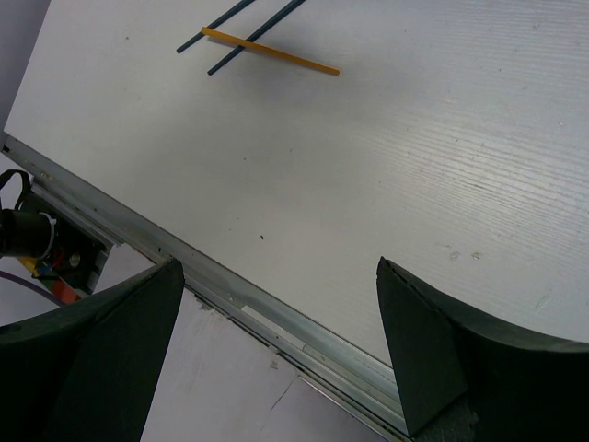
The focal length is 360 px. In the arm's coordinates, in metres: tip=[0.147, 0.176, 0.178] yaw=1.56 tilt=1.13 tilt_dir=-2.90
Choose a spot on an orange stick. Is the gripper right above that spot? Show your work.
Orange stick: at (212, 32)
Where the gripper would land: (382, 279)
Offset right in the image ~ -0.185 m
Offset up in the image ~ 0.285 m
Image right, in the arm's axes = (cos(yaw), sin(yaw)) = (cos(1.56), sin(1.56)) = (0.011, 1.000)
Image up, in the arm's axes = (-sin(yaw), cos(yaw)) = (-1.000, 0.011)
Move = offset right * image right + offset up * image up = -0.185 * (0.011, 1.000) + 0.285 * (-1.000, 0.011) = (-0.287, -0.182) m
Goal = tip + move = (0.147, 0.176) + (-0.287, -0.182) = (-0.140, -0.006) m
Distance to move = sqrt((-0.287)**2 + (-0.182)**2) = 0.340 m
Lined up (within 0.02 m)? 0.340 >= 0.02, so no
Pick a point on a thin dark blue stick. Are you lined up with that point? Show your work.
Thin dark blue stick: at (274, 20)
Where the gripper would land: (382, 279)
Offset right in the image ~ -0.102 m
Offset up in the image ~ 0.272 m
Image right, in the arm's axes = (cos(yaw), sin(yaw)) = (cos(1.56), sin(1.56)) = (0.011, 1.000)
Image up, in the arm's axes = (-sin(yaw), cos(yaw)) = (-1.000, 0.011)
Move = offset right * image right + offset up * image up = -0.102 * (0.011, 1.000) + 0.272 * (-1.000, 0.011) = (-0.273, -0.099) m
Goal = tip + move = (0.147, 0.176) + (-0.273, -0.099) = (-0.126, 0.077) m
Distance to move = sqrt((-0.273)**2 + (-0.099)**2) = 0.290 m
Lined up (within 0.02 m)? 0.290 >= 0.02, so no
